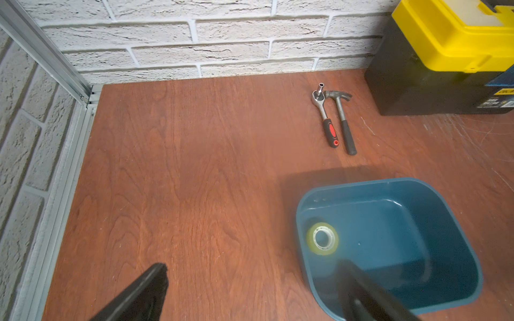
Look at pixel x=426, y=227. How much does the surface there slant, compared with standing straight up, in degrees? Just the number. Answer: 1
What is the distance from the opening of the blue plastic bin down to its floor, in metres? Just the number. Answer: 0.062
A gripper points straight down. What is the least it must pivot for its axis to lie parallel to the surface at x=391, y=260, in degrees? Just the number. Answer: 89
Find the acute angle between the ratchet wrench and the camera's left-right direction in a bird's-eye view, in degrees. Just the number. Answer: 86
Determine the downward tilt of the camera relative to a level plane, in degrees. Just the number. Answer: 63
